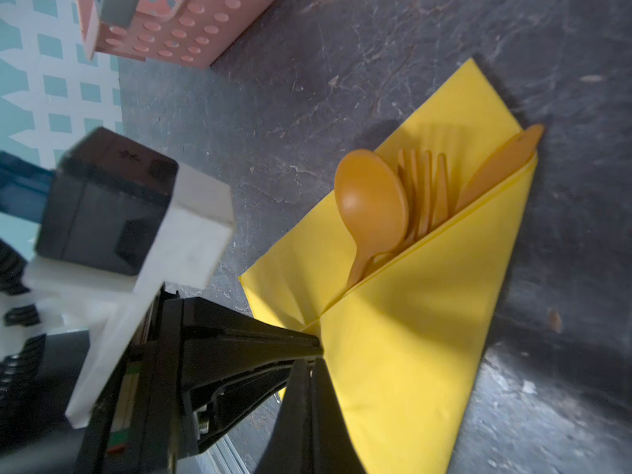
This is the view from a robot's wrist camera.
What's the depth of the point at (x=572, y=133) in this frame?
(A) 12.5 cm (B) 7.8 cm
(B) 7.8 cm
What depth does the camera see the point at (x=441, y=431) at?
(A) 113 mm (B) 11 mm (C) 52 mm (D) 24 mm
(A) 113 mm
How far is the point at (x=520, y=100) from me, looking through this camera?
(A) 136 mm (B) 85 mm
(B) 85 mm
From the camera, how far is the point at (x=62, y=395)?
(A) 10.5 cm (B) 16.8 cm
(A) 10.5 cm
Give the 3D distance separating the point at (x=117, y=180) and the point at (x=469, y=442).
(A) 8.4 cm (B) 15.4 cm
(B) 15.4 cm
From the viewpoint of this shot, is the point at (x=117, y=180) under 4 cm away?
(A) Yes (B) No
(B) No
